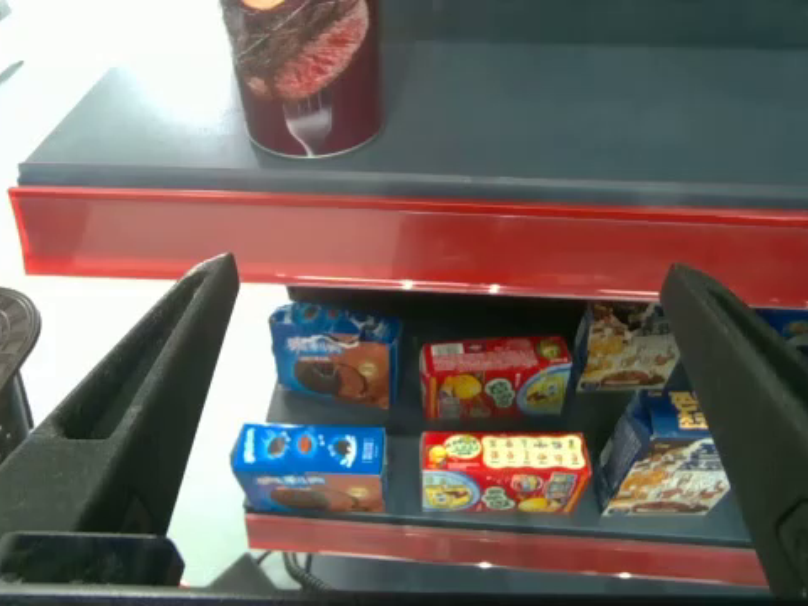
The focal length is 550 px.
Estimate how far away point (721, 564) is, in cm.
48.9
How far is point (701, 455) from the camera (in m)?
0.421
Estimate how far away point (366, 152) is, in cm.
22.3
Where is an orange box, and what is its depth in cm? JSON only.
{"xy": [509, 470], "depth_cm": 44.4}
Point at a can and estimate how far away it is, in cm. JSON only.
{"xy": [302, 41], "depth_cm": 19.0}
